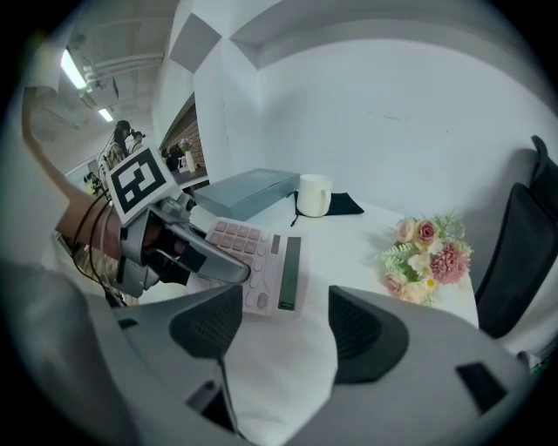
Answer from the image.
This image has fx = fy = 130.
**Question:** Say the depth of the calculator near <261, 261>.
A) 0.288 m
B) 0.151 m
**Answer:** B

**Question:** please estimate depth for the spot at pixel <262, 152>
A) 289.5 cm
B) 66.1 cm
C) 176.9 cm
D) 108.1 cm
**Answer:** B

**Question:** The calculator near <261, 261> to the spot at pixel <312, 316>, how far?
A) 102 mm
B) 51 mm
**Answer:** A

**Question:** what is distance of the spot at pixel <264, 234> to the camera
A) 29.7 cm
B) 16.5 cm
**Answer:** B

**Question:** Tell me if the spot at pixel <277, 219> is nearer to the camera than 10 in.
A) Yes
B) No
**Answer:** B

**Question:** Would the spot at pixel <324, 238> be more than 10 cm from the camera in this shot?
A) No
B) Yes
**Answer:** B

